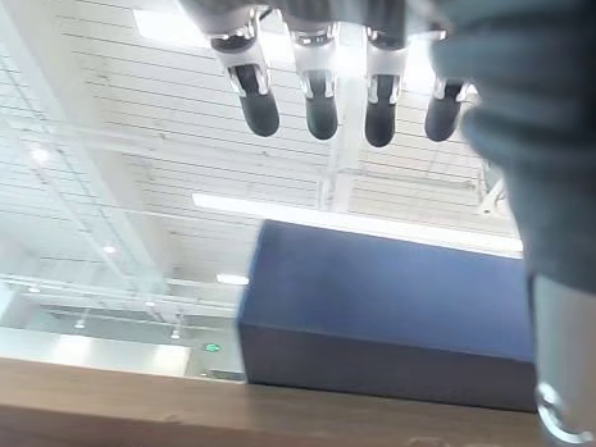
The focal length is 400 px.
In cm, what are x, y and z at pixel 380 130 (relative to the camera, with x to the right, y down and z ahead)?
(4.0, -4.6, 19.2)

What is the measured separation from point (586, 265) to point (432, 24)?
0.172 feet

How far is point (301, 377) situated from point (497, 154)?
16.5 cm

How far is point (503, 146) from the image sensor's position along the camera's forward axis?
59 millimetres

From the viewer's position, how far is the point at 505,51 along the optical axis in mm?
52

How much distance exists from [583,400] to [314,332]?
115 mm

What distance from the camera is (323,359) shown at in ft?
0.608

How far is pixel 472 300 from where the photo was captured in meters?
0.190

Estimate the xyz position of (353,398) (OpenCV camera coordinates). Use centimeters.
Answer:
(2.8, 9.0, 20.5)

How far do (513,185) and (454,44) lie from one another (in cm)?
2.4

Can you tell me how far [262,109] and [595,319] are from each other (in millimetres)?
150

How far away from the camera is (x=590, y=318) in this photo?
0.063 m

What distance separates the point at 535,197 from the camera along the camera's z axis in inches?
2.37

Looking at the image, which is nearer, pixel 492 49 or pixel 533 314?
pixel 492 49

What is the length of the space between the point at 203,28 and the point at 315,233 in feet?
0.408

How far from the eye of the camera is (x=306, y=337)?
0.576ft

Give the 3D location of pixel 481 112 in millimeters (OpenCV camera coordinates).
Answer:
(29, -18, 61)

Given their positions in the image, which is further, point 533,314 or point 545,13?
point 533,314

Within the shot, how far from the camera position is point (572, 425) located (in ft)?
0.240

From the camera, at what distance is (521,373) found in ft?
0.575
